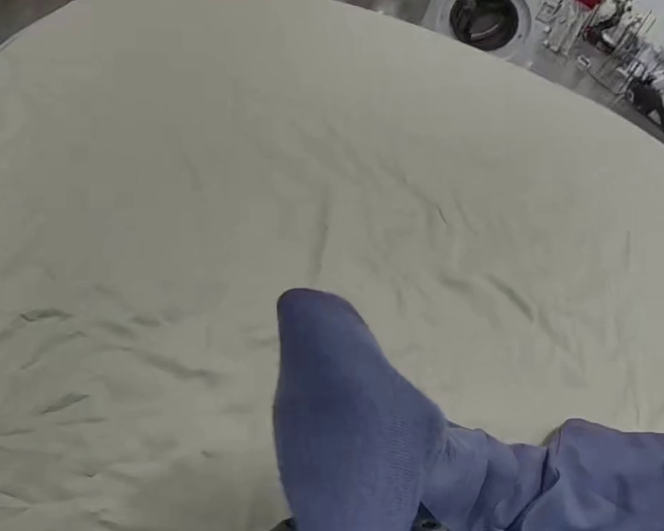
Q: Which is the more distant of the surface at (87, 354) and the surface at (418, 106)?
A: the surface at (418, 106)
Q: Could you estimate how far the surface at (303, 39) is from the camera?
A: 65cm
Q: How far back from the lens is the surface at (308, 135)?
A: 45cm
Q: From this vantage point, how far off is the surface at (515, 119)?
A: 66cm
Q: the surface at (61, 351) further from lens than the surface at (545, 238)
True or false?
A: false
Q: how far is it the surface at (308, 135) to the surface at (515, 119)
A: 42cm
